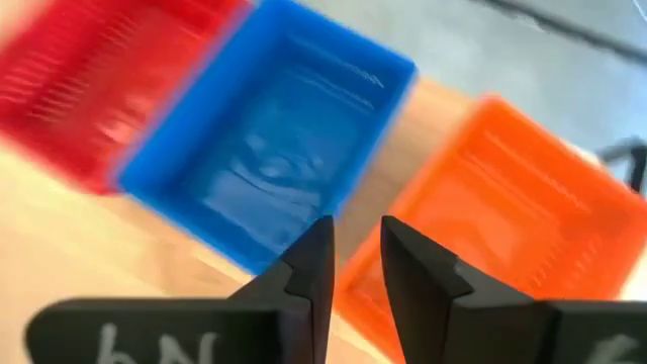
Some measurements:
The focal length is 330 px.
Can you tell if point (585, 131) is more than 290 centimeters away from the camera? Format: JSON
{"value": false}
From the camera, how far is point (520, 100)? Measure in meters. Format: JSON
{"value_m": 1.365}
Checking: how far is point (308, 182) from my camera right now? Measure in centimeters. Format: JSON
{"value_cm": 22.9}
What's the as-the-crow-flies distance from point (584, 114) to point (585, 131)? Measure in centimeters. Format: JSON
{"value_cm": 8.0}
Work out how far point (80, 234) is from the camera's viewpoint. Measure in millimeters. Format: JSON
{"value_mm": 367}
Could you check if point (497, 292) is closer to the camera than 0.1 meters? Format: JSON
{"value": true}
